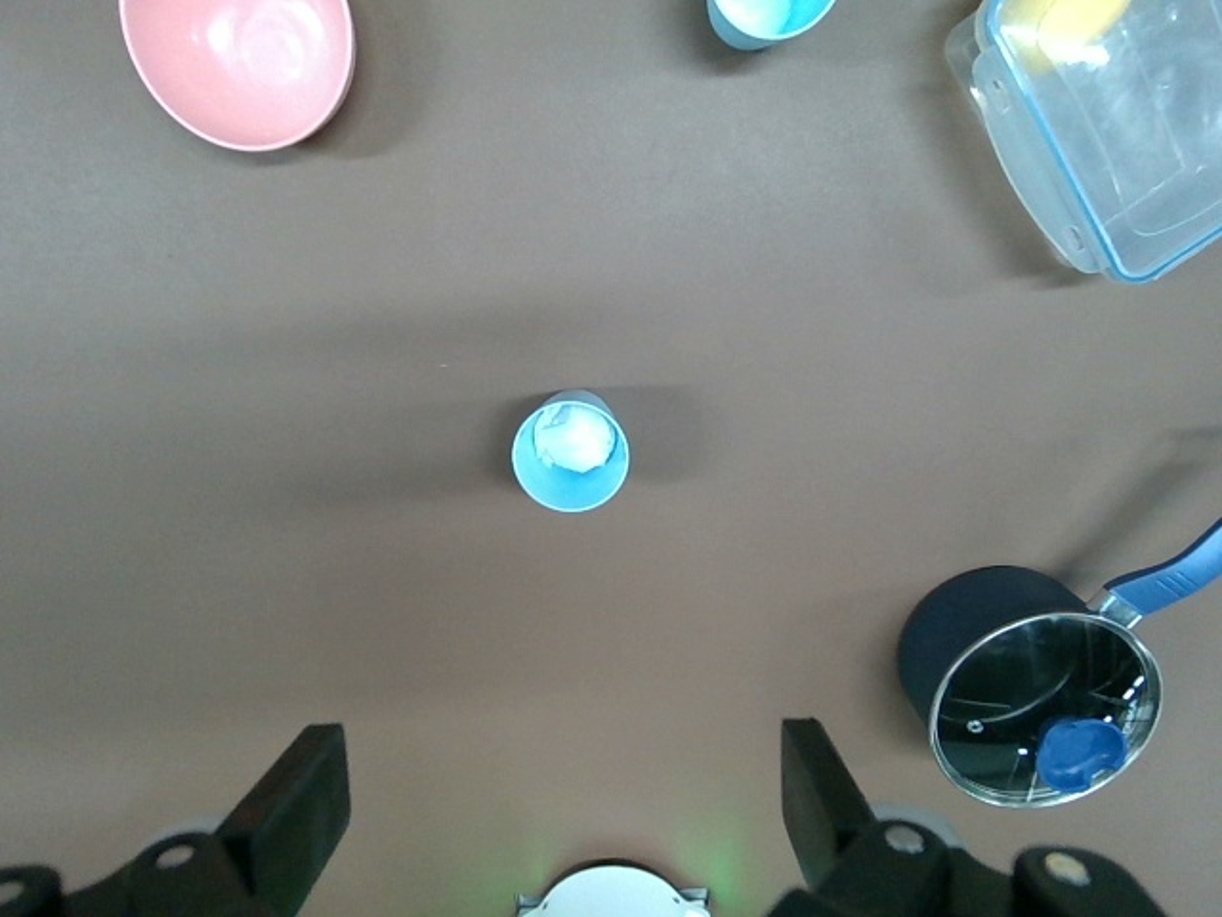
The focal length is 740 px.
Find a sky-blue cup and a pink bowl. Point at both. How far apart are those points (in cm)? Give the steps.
Sky-blue cup: at (558, 488), depth: about 52.8 cm
Pink bowl: at (252, 75), depth: about 47.9 cm
Gap in the image plane: about 33.5 cm
Depth gap = 52.8 - 47.9 = 4.9 cm
Straight-line distance = sqrt(gap in the image plane^2 + depth gap^2) = sqrt(33.5^2 + 4.9^2) = 33.9 cm
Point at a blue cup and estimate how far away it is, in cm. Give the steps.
Location: (569, 447)
Edges: (522, 487), (618, 423)
Size in the image = sqrt((618 - 522)^2 + (487 - 423)^2) = 115 px
Real size: about 8.1 cm
Depth = focal length * real size / size in the image = 740 * 8.1 / 115 = 52.1 cm
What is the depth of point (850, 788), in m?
0.121
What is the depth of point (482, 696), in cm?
63.8
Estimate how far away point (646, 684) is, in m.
0.634
